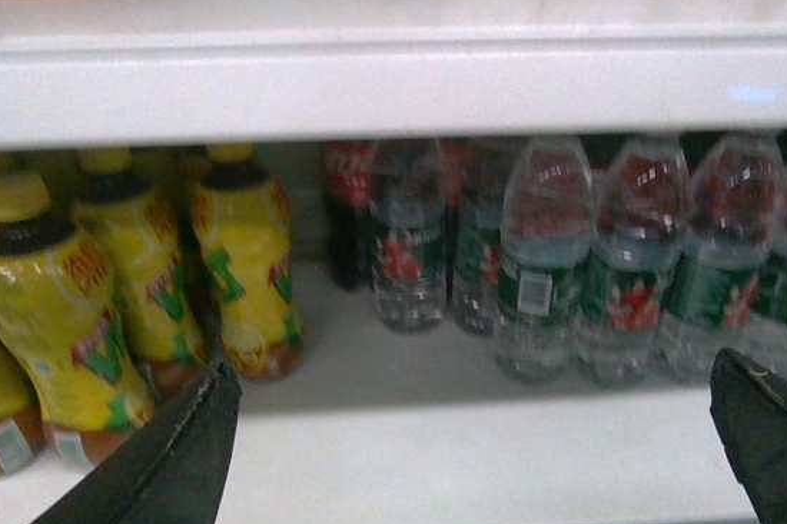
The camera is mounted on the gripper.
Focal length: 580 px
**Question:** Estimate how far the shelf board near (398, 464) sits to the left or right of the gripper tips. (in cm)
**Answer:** I'd say 2.0 centimeters left.

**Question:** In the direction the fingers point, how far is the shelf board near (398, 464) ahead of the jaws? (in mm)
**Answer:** The shelf board near (398, 464): 195 millimeters.

